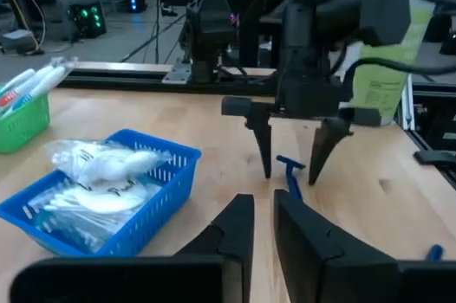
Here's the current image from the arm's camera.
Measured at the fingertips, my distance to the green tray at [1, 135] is 407 millimetres.
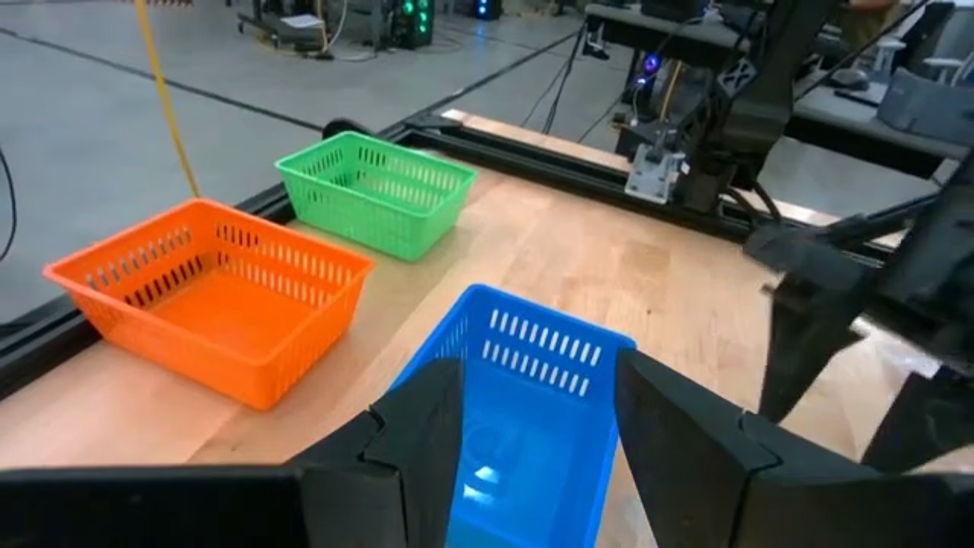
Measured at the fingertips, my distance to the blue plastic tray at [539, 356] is 221 millimetres.
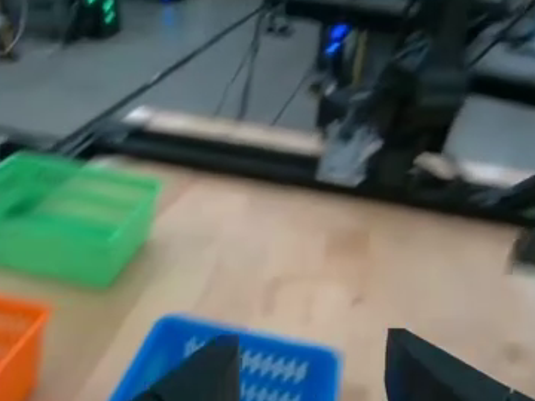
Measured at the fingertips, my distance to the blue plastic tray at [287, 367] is 190 millimetres.
